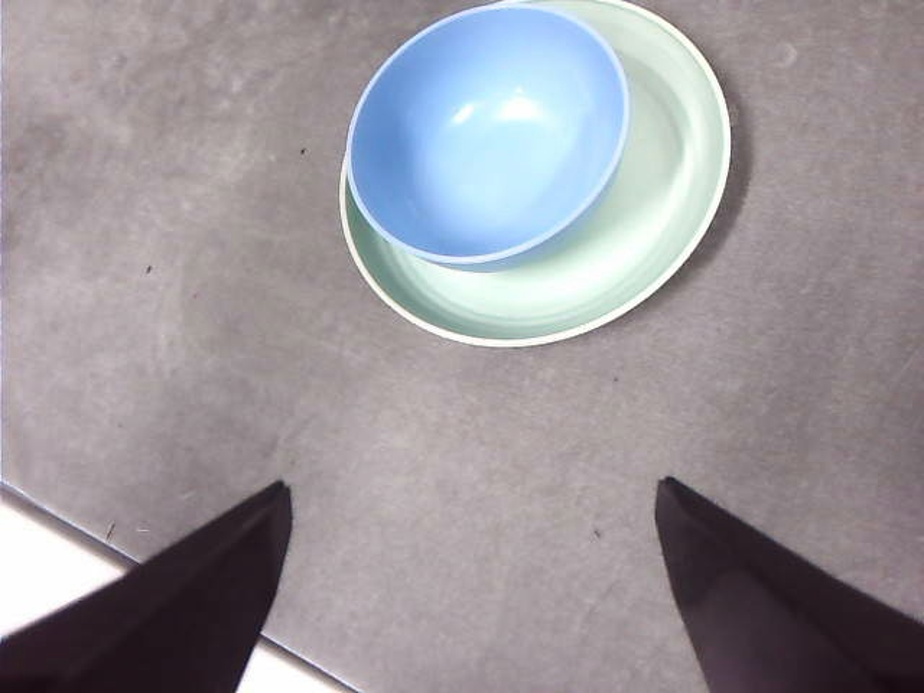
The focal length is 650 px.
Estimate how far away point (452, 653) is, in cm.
29.8
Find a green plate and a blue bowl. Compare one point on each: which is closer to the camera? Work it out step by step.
Green plate: pixel (653, 217), depth: about 33.1 cm
Blue bowl: pixel (485, 140), depth: about 37.7 cm
Compare the depths: 33.1 < 37.7
Closer to the camera: green plate
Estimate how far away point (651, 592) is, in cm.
28.3
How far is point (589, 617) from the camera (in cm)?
28.7
